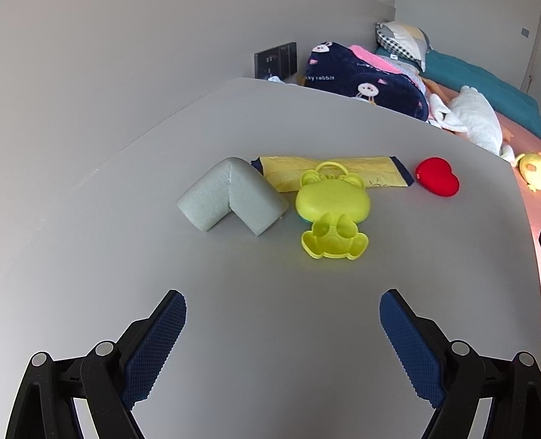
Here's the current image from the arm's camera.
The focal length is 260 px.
Question: From this vantage point, how far off is the surface at (98, 348)?
Options: 122 millimetres | 67 millimetres
Answer: 67 millimetres

Question: i need the depth for the surface at (142, 108)
Options: 157 millimetres | 1012 millimetres | 544 millimetres | 292 millimetres
Answer: 292 millimetres

Question: Looking at this photo, is the surface at (463, 286) or the surface at (61, 238) farther from where the picture was taken?
Options: the surface at (61, 238) | the surface at (463, 286)
Answer: the surface at (61, 238)

Question: what depth is the surface at (243, 259) at
Options: 182 millimetres | 110 millimetres | 40 millimetres | 66 millimetres
Answer: 182 millimetres

Question: What's the camera depth reading for the surface at (100, 240)?
Options: 111 millimetres | 342 millimetres | 63 millimetres | 195 millimetres
Answer: 195 millimetres

Question: Not the pixel distance, the real one: how far is the surface at (100, 240) from the surface at (113, 246) in millimetres?
Answer: 17 millimetres

